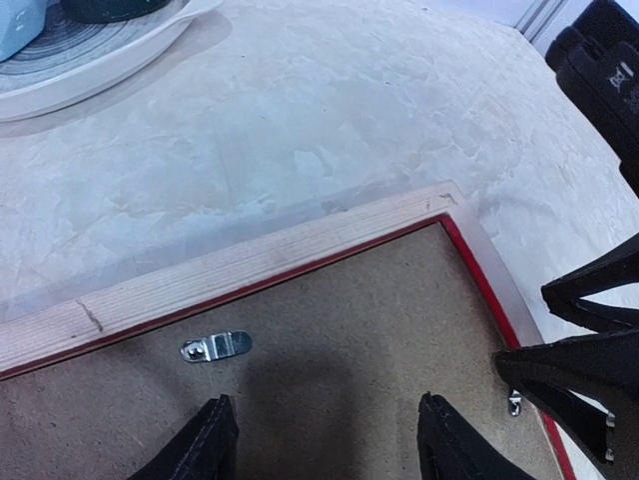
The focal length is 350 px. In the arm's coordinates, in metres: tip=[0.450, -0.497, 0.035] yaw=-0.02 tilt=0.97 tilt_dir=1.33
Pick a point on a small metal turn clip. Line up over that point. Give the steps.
Small metal turn clip: pixel (227, 344)
Where the gripper would land: (307, 415)
Error right in the image ≈ -0.027 m
Error up in the image ≈ 0.023 m
Image right, in the arm's axes = (cos(yaw), sin(yaw)) = (cos(-0.02), sin(-0.02)) = (1.000, -0.020)
Image up, in the arm's axes = (-sin(yaw), cos(yaw)) = (0.020, 1.000)
Move = error right × image right + error up × image up = -0.027 × (1.000, -0.020) + 0.023 × (0.020, 1.000) = (-0.027, 0.024) m
Goal = tip + move = (0.450, -0.497) + (-0.027, 0.024) = (0.423, -0.473) m
Length of the move = √((-0.027)² + 0.024²) = 0.036 m
Already lined up (within 0.02 m)? 0.036 ≥ 0.02, so no
